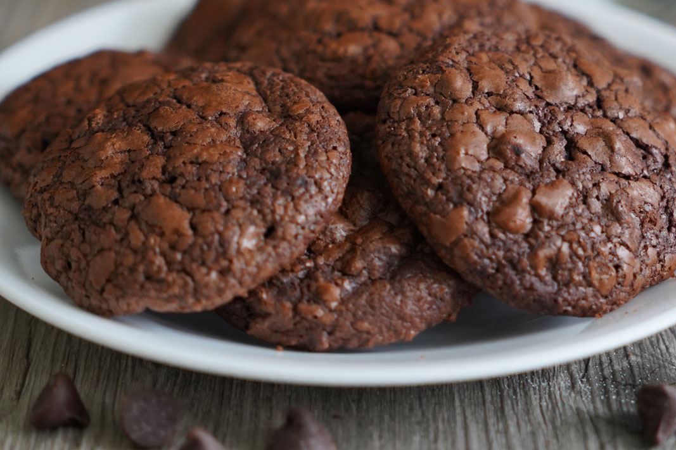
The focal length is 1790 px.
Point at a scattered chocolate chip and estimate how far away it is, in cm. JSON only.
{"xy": [301, 442], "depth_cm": 30.7}
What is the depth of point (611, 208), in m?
0.317
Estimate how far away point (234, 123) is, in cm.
32.3
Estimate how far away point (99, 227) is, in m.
0.312
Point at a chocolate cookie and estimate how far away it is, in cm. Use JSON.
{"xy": [187, 188], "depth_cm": 31.3}
